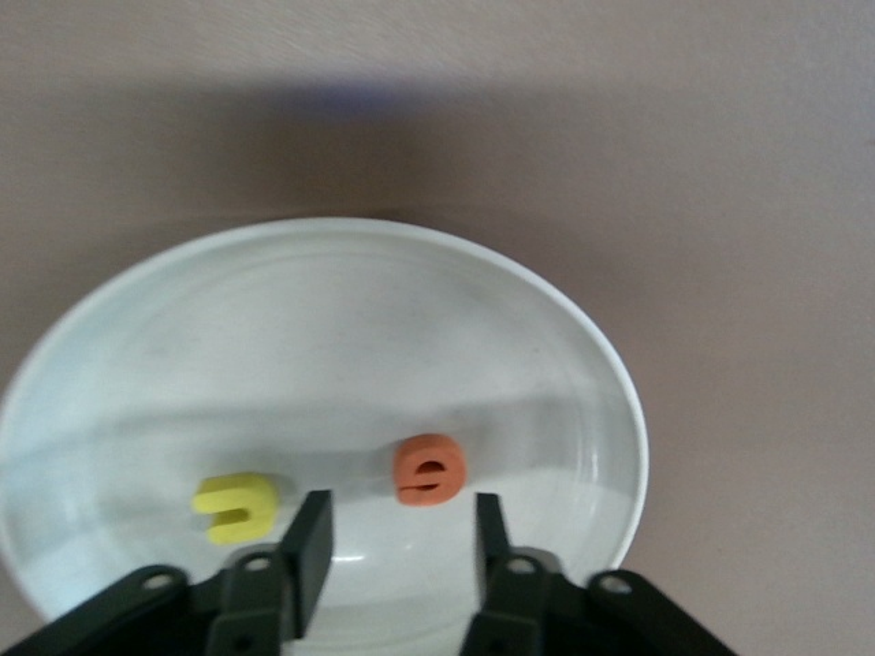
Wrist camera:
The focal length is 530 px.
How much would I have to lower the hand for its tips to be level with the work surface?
Roughly 2.9 cm
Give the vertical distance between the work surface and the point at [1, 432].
Roughly 2.8 cm
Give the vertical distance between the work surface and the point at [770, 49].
Roughly 0.0 cm
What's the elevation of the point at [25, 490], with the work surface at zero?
Roughly 2.2 cm
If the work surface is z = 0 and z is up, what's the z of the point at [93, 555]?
Roughly 1.6 cm
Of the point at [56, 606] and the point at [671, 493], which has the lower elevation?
The point at [671, 493]
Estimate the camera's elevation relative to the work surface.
Roughly 15.5 cm
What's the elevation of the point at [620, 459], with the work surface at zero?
Roughly 1.9 cm
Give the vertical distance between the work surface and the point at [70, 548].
Roughly 1.9 cm
